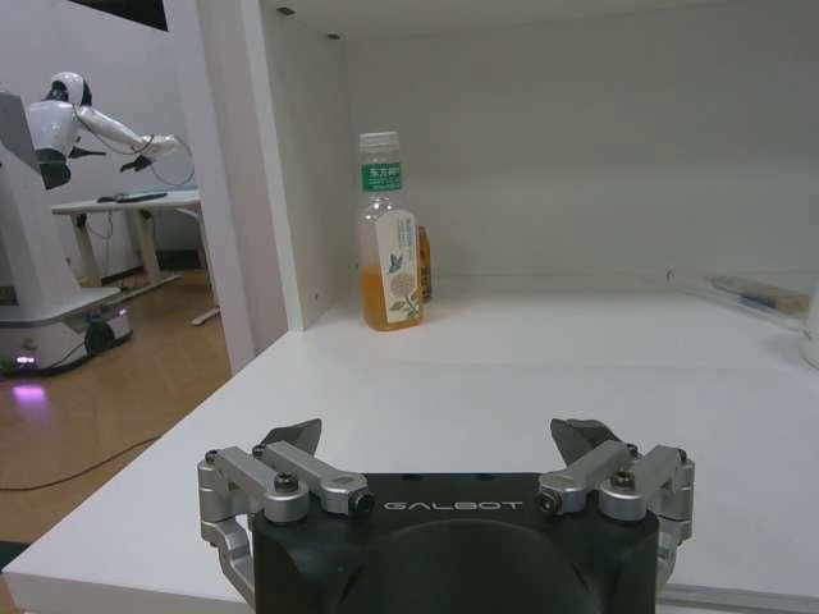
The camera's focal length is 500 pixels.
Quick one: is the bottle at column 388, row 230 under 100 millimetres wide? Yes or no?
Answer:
yes
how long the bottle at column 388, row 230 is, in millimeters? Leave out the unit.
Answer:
200
